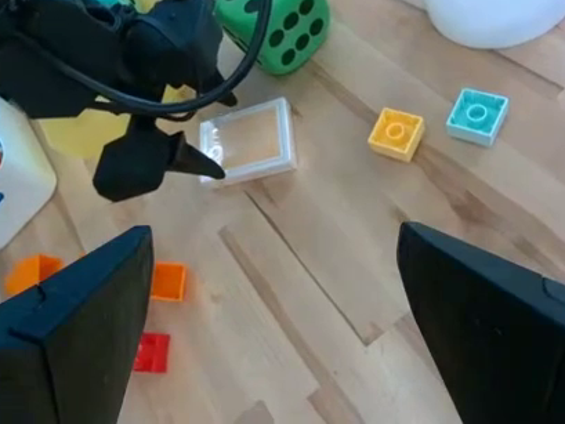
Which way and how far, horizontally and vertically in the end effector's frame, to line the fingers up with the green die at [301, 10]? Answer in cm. right: 4cm; up: 5cm
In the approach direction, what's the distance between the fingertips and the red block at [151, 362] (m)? 0.20m
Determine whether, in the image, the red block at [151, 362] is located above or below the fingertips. below
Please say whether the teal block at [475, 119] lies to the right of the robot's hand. yes
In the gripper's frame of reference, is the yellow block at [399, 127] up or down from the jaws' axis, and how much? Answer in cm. down: 3cm
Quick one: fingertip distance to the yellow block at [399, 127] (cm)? 27cm
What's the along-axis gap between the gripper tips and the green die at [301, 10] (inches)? 13in
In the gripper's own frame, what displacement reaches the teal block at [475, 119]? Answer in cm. right: 16cm; down: 2cm; forward: 22cm
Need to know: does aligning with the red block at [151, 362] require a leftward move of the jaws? yes
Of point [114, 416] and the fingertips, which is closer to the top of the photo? the fingertips
